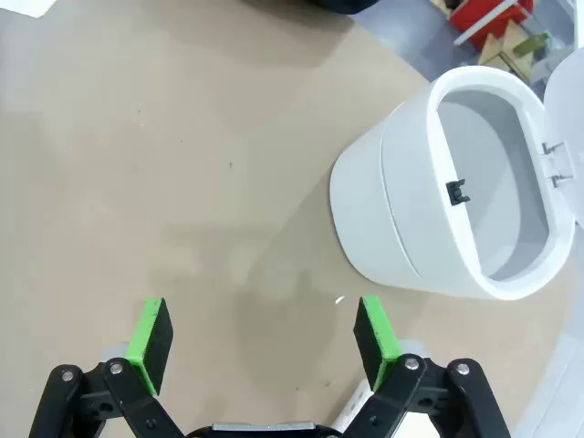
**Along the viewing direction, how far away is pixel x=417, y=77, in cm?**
30.3

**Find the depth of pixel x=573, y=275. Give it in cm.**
35.1

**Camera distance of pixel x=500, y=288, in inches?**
5.8

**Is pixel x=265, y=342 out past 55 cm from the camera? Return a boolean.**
False

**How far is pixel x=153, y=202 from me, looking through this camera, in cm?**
23.3

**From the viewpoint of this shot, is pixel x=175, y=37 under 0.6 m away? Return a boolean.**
True

